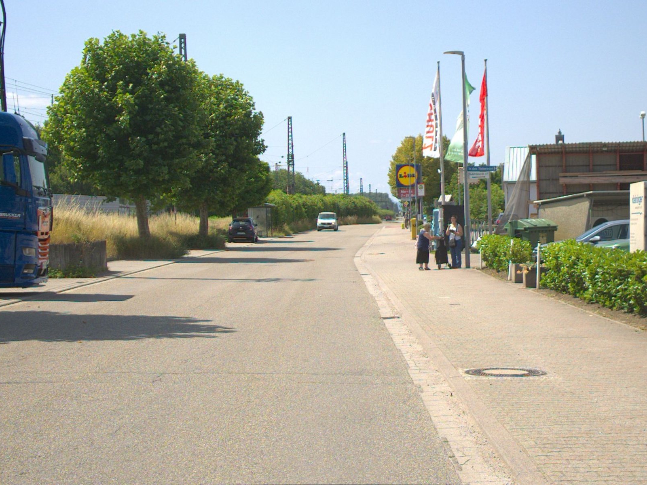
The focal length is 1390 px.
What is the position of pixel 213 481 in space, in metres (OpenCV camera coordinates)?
(-0.65, 1.41, 8.22)

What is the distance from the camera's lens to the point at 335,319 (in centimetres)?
2121

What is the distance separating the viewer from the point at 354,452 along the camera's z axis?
30.1 feet

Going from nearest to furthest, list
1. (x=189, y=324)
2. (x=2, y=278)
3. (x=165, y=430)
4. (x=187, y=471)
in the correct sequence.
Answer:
(x=187, y=471) → (x=165, y=430) → (x=189, y=324) → (x=2, y=278)

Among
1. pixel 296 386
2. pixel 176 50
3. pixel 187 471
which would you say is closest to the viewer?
pixel 187 471

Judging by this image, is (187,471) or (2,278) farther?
(2,278)

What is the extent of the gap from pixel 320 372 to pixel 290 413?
2.98 meters

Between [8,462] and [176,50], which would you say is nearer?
[8,462]

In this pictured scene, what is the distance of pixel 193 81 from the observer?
55242 mm

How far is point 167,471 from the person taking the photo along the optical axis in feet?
27.8

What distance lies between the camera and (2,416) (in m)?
10.8

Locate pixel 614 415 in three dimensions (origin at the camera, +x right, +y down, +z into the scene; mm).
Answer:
(2214, 1307, 10542)

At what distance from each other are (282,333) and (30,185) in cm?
1039

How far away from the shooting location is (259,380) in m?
13.2

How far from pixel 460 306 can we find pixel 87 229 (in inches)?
635

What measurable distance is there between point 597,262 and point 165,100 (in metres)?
32.6

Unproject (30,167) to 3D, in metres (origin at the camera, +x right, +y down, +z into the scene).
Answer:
(-5.76, -1.46, 27.23)

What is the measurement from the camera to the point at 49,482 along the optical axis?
8186 millimetres

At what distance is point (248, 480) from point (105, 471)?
3.04ft

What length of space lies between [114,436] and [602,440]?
3.40 m

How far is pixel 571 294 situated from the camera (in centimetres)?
2676

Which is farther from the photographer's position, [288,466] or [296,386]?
[296,386]

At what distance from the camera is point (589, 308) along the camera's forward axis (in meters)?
23.0
